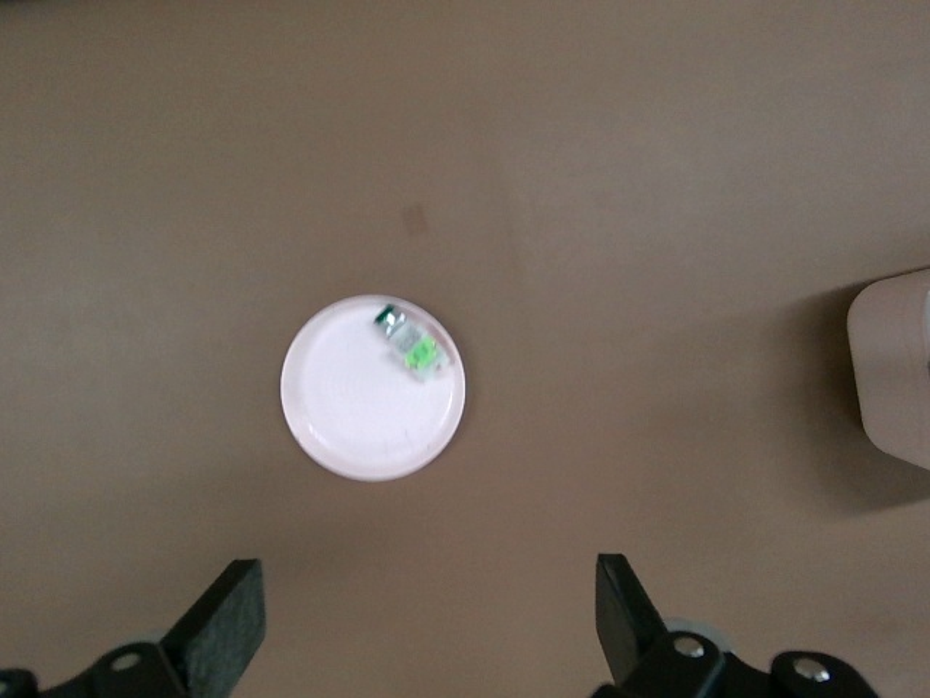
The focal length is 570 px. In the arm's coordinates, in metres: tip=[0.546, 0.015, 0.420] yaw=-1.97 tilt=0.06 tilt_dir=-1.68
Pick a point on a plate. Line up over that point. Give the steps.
Plate: at (372, 422)
Going straight down, the gripper lands at: (435, 387)
Offset right in the picture ≈ -0.067 m
Offset up in the picture ≈ -0.035 m
Picture right, in the arm's axes = (cos(yaw), sin(yaw)) = (cos(-1.97), sin(-1.97)) = (-0.389, -0.921)
Picture up, in the arm's axes = (-sin(yaw), cos(yaw)) = (0.921, -0.389)
Move = offset right × picture right + offset up × picture up = -0.067 × (-0.389, -0.921) + (-0.035) × (0.921, -0.389) = (-0.006, 0.075) m
Goal = tip + move = (0.546, 0.015) + (-0.006, 0.075) = (0.540, 0.090) m
Distance to move = √((-0.006)² + 0.075²) = 0.075 m
Already lined up (within 0.02 m)? 0.075 ≥ 0.02, so no
